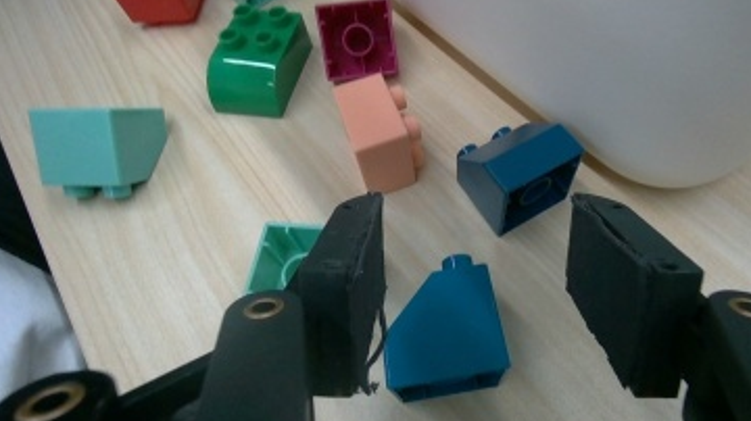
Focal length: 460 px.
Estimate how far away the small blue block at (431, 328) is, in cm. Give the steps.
True span ≈ 2.9 cm
Endpoints: (388, 336), (497, 316)
Span in the image = √((497 − 388)² + (336 − 316)²) = 111 px
Depth = focal length × true span / span in the image = 460 × 2.9 / 111 = 12.0 cm
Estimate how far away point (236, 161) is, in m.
0.188
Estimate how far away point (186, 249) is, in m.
0.168
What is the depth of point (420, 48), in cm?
21.8
